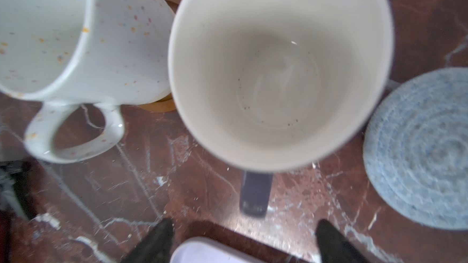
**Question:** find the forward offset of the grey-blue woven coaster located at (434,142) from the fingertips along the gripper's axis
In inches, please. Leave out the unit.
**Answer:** 1.9

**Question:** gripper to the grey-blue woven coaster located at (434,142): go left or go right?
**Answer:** right

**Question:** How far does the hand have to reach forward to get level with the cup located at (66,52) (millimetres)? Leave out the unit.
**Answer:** 81

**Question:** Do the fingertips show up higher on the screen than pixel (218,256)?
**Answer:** Yes.

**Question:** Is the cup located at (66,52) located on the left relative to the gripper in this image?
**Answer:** Yes.

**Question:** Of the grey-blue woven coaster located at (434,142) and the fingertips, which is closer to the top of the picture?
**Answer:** The grey-blue woven coaster located at (434,142).

